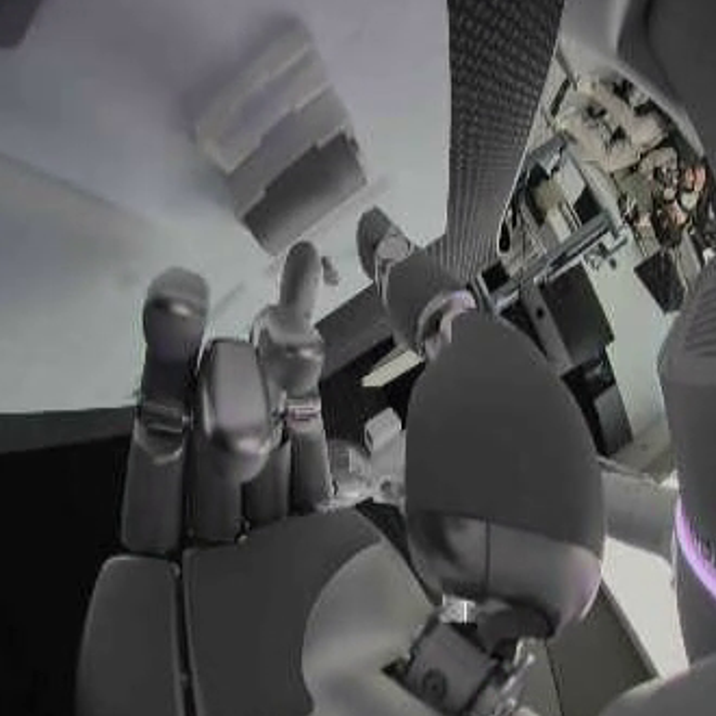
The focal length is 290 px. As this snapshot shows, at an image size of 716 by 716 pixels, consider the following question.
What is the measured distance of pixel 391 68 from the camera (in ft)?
0.39

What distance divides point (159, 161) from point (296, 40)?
7.0 centimetres

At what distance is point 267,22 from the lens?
0.07 m

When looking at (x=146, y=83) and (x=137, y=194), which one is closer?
(x=146, y=83)

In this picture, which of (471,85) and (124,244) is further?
(471,85)

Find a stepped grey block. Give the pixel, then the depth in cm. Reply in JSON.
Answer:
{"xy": [285, 148], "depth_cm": 12.8}

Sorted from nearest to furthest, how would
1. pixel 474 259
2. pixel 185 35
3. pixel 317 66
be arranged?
1. pixel 185 35
2. pixel 317 66
3. pixel 474 259

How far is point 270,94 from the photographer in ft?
0.33

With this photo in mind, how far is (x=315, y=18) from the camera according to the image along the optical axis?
0.08 meters

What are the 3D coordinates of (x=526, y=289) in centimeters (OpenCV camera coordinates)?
(72.5, -22.7, 113.6)

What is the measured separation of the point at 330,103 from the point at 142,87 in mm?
85

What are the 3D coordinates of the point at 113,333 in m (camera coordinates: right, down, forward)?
(-0.173, -0.013, 0.163)

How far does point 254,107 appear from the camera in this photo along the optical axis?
0.10 metres

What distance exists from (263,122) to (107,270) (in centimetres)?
10.7

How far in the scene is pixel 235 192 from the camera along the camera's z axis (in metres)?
0.13

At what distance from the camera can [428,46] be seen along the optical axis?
0.12 m

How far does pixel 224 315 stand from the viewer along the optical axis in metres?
0.23

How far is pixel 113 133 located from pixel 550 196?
143.3 cm
